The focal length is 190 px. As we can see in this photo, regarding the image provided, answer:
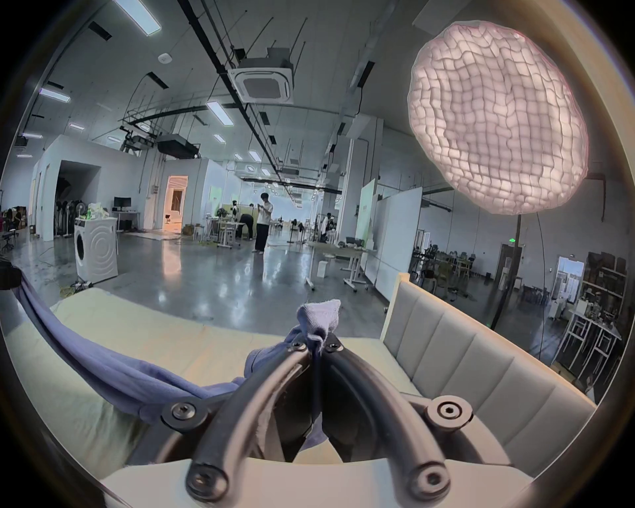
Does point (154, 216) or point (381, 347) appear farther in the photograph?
point (154, 216)

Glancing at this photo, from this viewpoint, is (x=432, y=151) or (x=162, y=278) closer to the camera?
(x=432, y=151)

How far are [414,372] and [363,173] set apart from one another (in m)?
5.77

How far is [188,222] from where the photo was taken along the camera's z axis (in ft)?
18.78

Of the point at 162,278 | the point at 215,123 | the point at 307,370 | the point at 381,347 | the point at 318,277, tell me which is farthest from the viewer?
the point at 215,123

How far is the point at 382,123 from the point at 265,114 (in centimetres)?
401.9

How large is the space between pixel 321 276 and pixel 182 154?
21.548ft

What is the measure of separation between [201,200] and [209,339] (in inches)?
255.62

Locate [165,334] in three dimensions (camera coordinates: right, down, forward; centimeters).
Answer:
(-74.3, 39.0, 66.1)

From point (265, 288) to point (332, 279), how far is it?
1.44 m

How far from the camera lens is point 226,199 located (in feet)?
21.53

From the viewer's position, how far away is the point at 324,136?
6.22 meters

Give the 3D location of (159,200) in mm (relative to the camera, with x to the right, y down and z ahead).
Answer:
(-6070, -2057, 5339)

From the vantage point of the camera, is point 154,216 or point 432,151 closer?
point 432,151

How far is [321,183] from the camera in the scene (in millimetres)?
6853

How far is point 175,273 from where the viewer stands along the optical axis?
8.474 feet

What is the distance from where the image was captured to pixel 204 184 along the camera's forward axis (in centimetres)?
560.5

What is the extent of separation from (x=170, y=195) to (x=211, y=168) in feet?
6.50

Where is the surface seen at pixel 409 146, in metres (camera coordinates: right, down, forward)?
(3.452, -4.068, 5.772)

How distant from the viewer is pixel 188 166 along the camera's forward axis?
541.3 cm

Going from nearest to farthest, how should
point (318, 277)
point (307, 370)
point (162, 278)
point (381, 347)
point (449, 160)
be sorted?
point (307, 370) → point (449, 160) → point (381, 347) → point (162, 278) → point (318, 277)

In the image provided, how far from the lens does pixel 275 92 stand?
7.573 ft

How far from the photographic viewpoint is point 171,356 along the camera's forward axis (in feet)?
1.80
